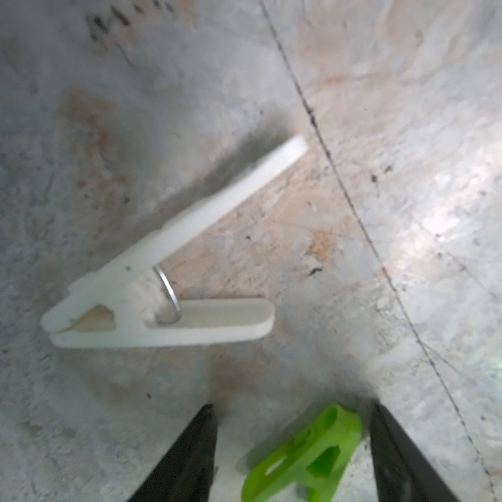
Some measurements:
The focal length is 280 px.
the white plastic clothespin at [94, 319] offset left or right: 0.051 m to the left
